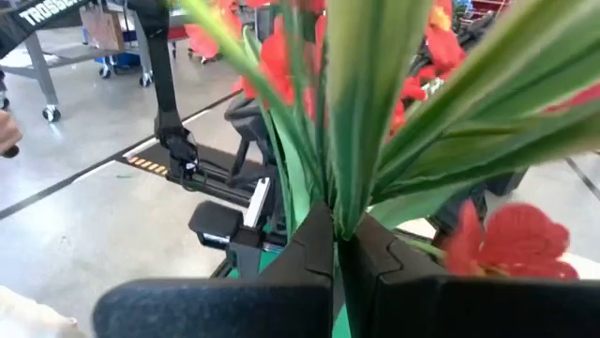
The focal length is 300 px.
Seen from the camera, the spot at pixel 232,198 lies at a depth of 0.70 m.
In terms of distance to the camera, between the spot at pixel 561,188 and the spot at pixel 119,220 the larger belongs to the spot at pixel 561,188.
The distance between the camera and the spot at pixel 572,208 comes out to 2.36 m.
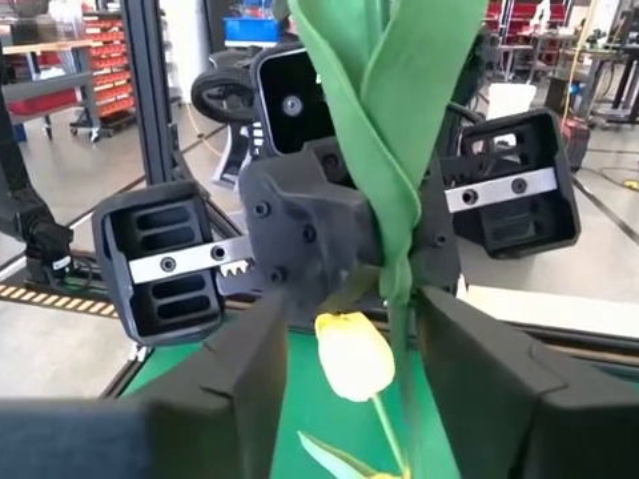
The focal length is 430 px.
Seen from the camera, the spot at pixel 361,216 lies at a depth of 0.12 m.
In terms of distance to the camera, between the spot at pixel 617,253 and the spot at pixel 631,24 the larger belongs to the spot at pixel 631,24.
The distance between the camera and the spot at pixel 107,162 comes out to 3.97 m.
